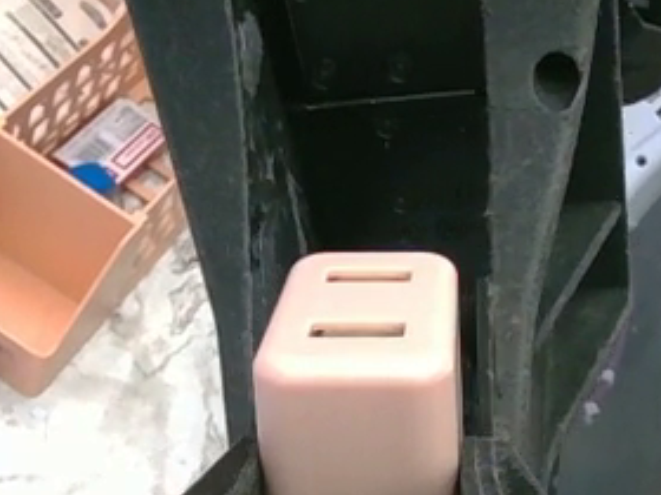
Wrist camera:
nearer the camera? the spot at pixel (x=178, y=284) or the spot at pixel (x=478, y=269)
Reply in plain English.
I'd say the spot at pixel (x=478, y=269).

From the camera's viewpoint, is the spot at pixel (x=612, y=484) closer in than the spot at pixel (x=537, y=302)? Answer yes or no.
no

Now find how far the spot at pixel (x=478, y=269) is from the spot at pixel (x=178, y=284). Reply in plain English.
Approximately 39.6 centimeters.

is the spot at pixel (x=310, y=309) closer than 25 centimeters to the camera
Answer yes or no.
yes

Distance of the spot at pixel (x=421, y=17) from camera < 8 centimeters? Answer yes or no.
no

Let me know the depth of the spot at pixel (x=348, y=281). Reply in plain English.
About 14.7 centimeters from the camera.

